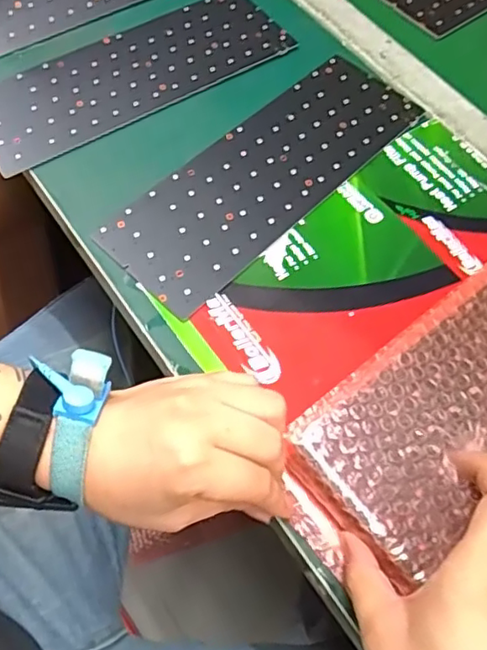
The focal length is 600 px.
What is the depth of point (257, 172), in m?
0.454
